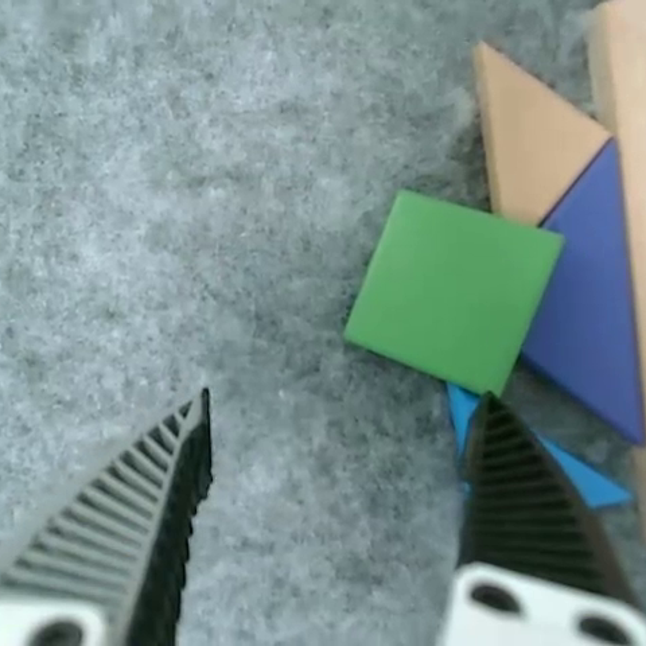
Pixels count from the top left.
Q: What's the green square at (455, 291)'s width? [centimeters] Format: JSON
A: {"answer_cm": 3.4}
